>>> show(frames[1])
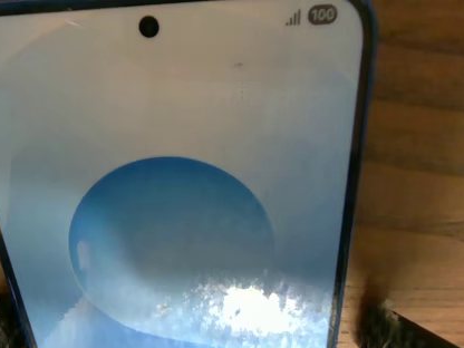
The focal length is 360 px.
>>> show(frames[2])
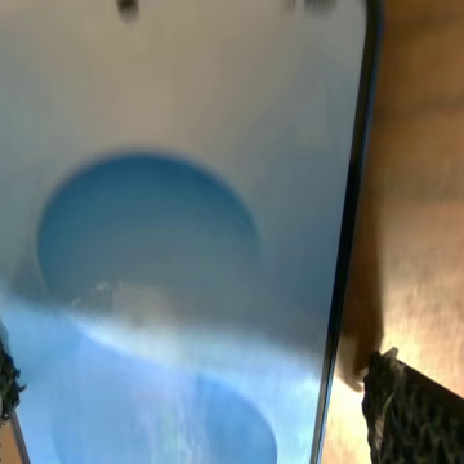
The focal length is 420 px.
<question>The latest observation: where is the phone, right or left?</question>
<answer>left</answer>
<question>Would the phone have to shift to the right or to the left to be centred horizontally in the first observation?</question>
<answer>right</answer>
